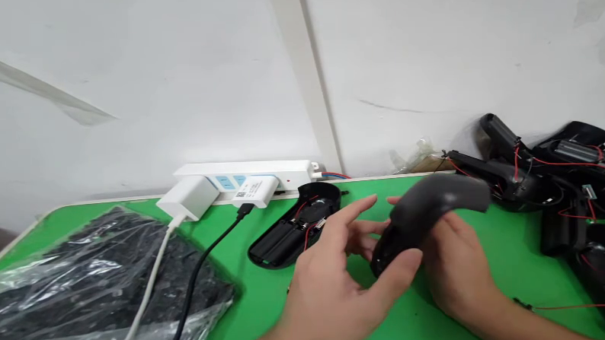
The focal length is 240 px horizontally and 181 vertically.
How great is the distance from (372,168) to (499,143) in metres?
0.20

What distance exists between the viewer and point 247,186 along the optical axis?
343 millimetres

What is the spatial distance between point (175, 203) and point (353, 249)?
0.23 meters

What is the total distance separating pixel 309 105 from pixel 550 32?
0.933ft

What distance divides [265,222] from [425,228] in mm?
241

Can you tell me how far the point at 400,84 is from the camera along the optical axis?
270mm

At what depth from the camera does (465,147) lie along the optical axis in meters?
0.34

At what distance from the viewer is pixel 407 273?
0.15m

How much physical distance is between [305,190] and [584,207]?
0.33 m

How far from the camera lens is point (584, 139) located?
0.27 metres

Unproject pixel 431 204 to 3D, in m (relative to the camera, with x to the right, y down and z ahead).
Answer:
(0.094, 0.035, 0.159)

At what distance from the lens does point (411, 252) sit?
161 mm

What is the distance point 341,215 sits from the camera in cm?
19.1

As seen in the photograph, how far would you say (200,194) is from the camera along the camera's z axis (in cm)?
37.9

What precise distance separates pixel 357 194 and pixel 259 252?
0.16m

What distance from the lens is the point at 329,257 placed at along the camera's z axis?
6.84 inches

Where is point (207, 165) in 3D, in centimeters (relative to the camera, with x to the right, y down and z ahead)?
(-12.8, -0.9, 40.5)

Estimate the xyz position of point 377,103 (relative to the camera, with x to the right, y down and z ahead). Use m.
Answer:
(0.094, -0.113, 0.294)
